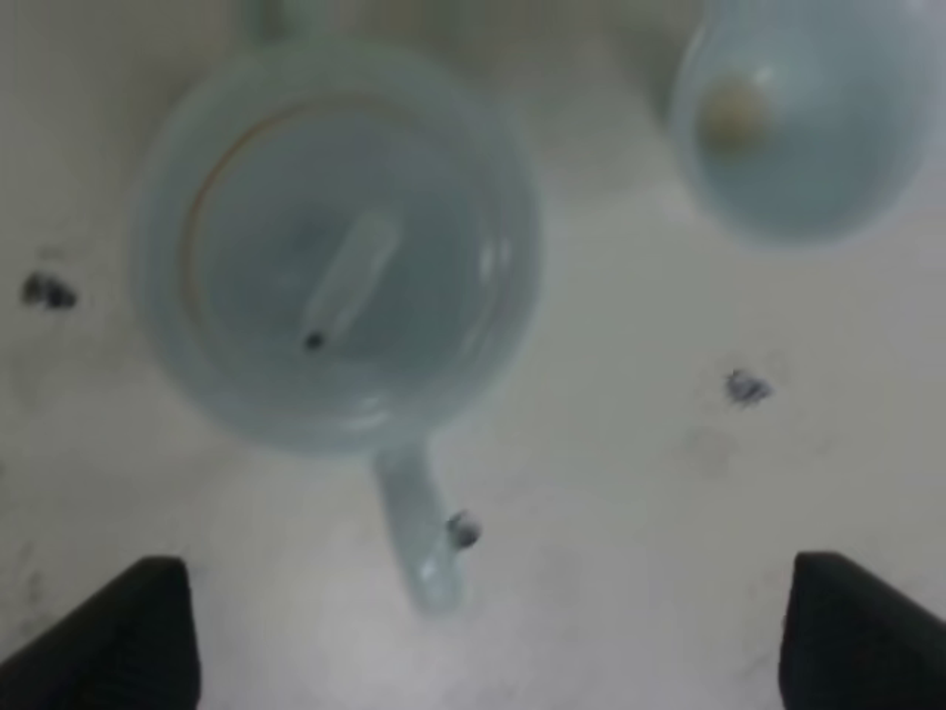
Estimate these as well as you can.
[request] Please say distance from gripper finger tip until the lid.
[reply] Around 5.0 cm to the lid.
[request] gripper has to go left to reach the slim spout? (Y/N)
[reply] Y
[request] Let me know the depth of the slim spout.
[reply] Roughly 15.5 cm from the viewpoint.
